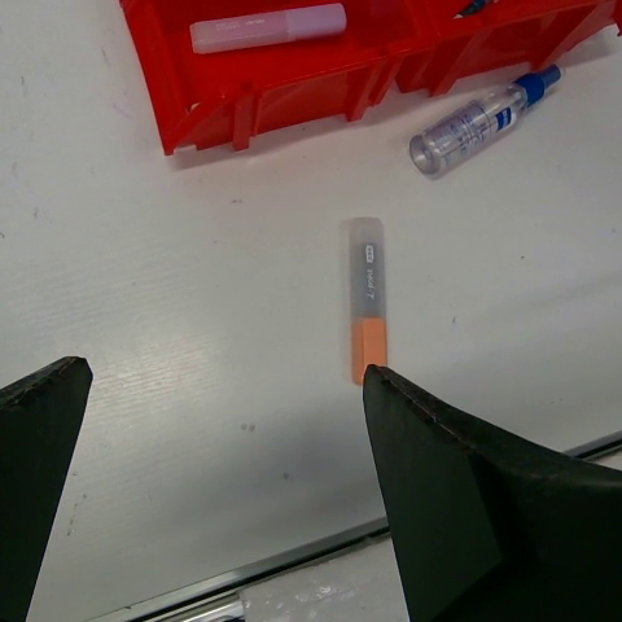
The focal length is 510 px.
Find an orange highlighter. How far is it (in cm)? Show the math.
Pixel: (368, 329)
Edge pixels: (352, 301), (386, 300)
Size in the image = sqrt((386 - 352)^2 + (301 - 300)^2) = 34 px
Real size ≈ 2.4 cm
Depth = focal length * real size / size in the image = 510 * 2.4 / 34 = 36.0 cm
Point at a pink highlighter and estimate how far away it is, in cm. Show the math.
Pixel: (293, 25)
Edge pixels: (191, 39), (345, 17)
Size in the image = sqrt((345 - 191)^2 + (39 - 17)^2) = 156 px
Real size ≈ 11.6 cm
Depth = focal length * real size / size in the image = 510 * 11.6 / 156 = 37.9 cm
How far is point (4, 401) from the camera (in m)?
0.106
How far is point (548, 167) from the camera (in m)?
0.385
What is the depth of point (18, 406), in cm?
10.6
